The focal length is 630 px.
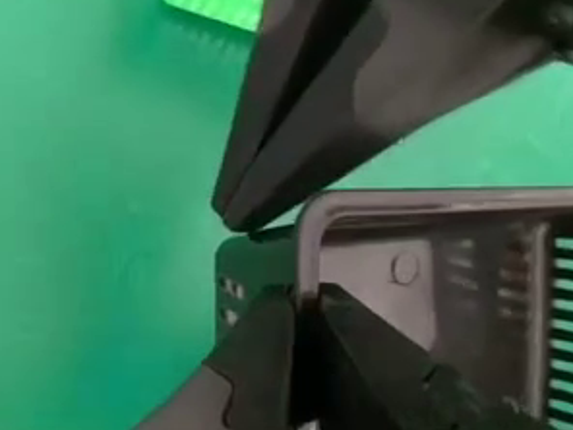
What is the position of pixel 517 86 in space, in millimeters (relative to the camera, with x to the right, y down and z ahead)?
(130, -73, 367)

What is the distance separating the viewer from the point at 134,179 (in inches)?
10.20

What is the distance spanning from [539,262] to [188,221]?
13.9 cm

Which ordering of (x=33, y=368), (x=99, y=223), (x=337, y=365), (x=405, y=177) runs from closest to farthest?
1. (x=337, y=365)
2. (x=33, y=368)
3. (x=99, y=223)
4. (x=405, y=177)

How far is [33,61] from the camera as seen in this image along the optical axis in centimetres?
25.5

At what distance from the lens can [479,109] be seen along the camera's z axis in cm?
34.9

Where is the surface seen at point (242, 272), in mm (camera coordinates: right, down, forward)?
(-10, 12, 135)

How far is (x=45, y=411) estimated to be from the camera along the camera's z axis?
0.725 feet

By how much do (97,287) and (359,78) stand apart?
0.17 metres

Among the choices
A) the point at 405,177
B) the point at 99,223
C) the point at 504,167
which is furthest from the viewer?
the point at 504,167

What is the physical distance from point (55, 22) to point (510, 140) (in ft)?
0.79

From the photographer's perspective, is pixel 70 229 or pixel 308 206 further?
pixel 70 229

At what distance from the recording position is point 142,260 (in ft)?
0.82

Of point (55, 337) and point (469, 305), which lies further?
point (55, 337)

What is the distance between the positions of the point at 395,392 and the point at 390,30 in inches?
2.32

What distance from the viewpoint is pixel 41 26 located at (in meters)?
0.26

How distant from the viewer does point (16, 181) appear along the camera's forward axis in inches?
9.40

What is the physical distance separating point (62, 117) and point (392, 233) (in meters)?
0.16

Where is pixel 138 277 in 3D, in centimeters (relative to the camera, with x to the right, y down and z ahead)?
(-5.9, 2.5, 24.8)

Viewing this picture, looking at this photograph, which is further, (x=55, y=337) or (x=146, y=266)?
(x=146, y=266)

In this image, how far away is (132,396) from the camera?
0.771 feet

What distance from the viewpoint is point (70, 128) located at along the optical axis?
0.25 metres

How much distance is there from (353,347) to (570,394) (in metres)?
0.12
